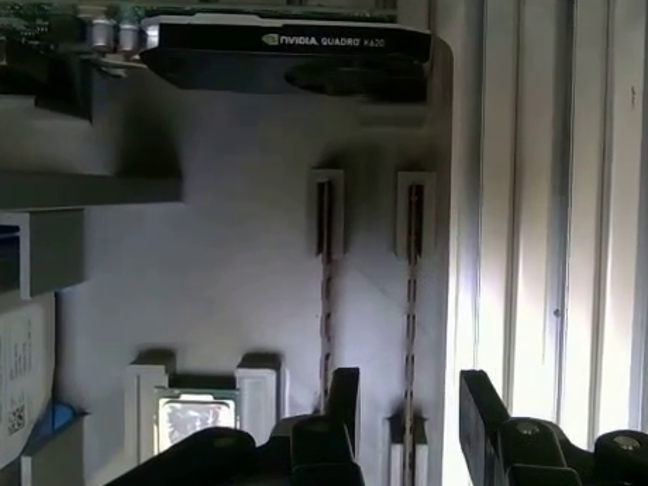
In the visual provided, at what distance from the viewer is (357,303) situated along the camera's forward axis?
24.5 cm

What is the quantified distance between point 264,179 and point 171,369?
0.304 feet

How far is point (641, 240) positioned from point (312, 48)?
17.3 cm

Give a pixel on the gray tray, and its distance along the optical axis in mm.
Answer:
(231, 221), 246 mm

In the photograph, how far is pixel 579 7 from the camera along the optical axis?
0.229 meters

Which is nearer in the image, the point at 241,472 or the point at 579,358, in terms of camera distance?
the point at 241,472

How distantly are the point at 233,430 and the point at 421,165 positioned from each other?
0.506 feet

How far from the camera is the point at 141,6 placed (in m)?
0.167

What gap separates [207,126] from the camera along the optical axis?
242mm

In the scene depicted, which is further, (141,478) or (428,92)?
(428,92)

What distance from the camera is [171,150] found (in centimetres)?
24.5

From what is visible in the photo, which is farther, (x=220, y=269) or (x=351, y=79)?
(x=220, y=269)

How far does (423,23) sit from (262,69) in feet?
0.299

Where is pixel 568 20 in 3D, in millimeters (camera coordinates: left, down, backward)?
(-107, -97, -230)

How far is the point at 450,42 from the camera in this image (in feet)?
0.771

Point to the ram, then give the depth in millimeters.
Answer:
[413,278], 240 millimeters

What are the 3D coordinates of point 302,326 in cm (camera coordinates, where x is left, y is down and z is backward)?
(0.9, 3.6, -24.8)

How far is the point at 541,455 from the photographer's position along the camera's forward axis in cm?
10.1

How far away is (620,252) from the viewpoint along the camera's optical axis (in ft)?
0.785
